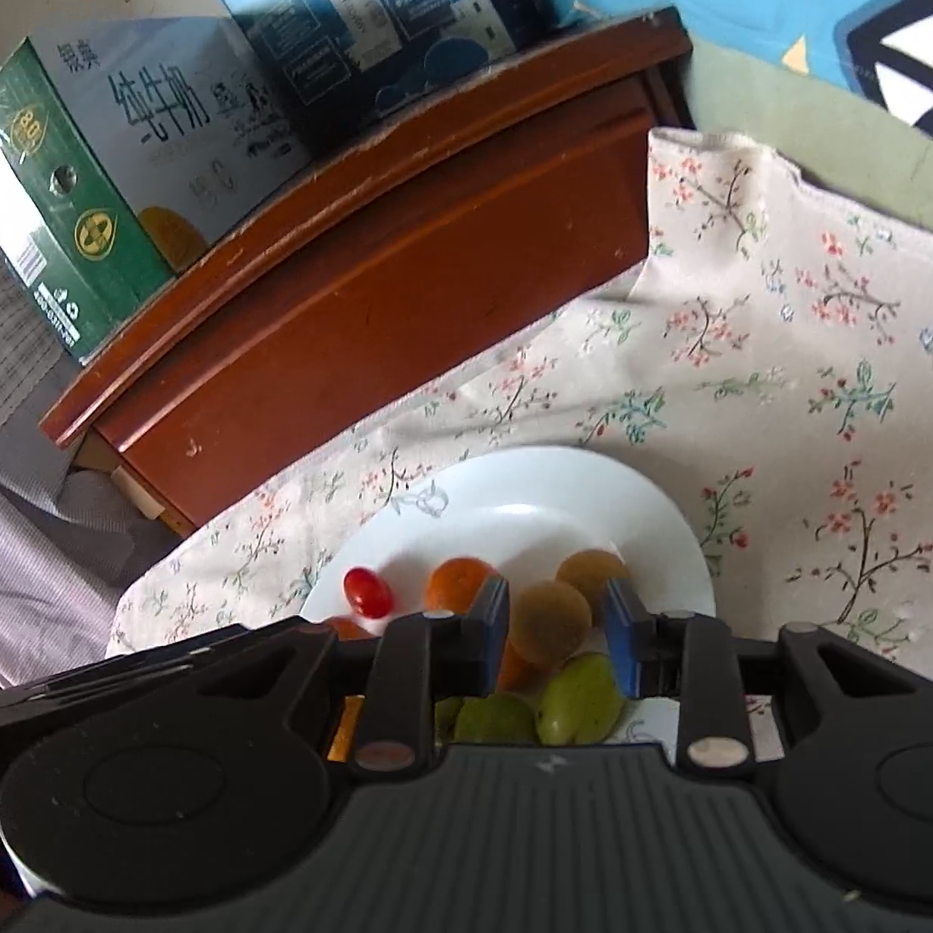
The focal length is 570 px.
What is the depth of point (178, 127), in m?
0.277
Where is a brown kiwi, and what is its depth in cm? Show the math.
Pixel: (551, 616)
Opposite edges: (526, 588), (570, 655)
Size in the image = sqrt((570 - 526)**2 + (655 - 588)**2) = 80 px
Physical size ~ 2.6 cm
Distance = focal length * physical size / size in the image = 570 * 2.6 / 80 = 18.5 cm
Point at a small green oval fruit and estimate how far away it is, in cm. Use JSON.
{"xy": [581, 701], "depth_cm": 16.6}
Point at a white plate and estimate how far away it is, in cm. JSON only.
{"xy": [518, 509], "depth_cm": 26.1}
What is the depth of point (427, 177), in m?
0.275
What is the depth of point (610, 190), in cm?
30.6
